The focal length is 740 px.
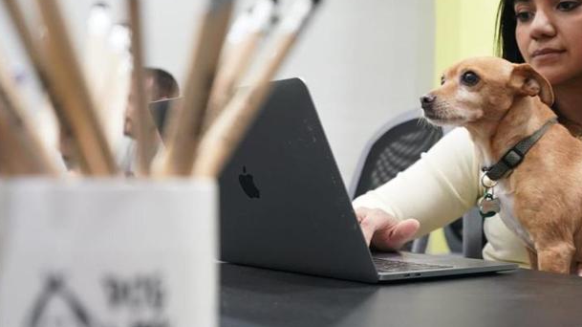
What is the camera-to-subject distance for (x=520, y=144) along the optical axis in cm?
140

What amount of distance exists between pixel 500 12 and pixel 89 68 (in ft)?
4.61

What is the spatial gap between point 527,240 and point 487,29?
1.79m

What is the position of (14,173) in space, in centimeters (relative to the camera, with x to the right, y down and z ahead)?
(-8, 0, 21)

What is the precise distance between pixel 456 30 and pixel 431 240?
890mm

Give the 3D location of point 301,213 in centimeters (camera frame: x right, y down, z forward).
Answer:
(1, 5, 69)

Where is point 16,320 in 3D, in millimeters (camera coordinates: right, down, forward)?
(-77, 44, 205)

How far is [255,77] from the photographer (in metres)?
0.24

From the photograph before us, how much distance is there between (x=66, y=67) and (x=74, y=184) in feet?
0.11

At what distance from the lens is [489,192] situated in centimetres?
141

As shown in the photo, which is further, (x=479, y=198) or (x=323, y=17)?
(x=323, y=17)

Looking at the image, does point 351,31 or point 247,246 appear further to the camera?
point 351,31

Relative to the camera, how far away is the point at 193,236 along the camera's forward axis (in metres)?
0.22

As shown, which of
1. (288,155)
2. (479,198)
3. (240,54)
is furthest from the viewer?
(479,198)

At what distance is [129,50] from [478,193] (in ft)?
4.32

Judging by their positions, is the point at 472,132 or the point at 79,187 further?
the point at 472,132

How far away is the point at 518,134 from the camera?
1.44m

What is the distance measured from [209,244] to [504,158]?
1.25m

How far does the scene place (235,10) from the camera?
0.20 meters

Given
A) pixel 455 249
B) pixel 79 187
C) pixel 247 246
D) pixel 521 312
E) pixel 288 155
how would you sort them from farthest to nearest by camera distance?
pixel 455 249 → pixel 247 246 → pixel 288 155 → pixel 521 312 → pixel 79 187

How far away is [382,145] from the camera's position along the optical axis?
1.74m

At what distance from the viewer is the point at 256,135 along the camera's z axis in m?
0.69

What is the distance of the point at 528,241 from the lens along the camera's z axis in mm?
1405
